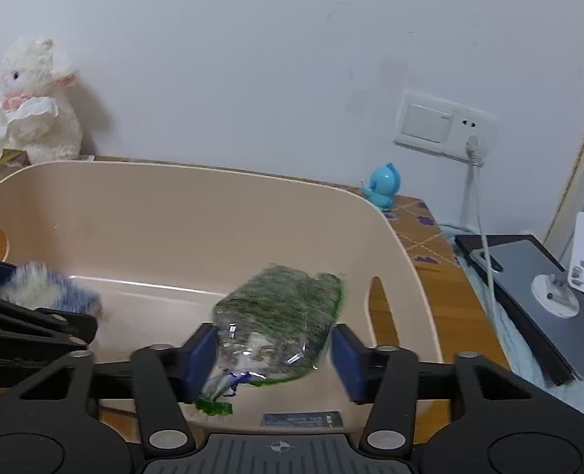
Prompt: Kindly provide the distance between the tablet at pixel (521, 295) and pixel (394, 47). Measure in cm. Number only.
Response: 41.5

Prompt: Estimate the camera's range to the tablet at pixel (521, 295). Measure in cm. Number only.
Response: 47.3

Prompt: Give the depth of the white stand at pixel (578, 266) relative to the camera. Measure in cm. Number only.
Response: 40.1

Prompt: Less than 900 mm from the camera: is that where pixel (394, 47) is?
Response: yes

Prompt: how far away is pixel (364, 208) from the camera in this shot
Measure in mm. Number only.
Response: 271

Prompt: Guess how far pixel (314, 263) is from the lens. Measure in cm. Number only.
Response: 30.7

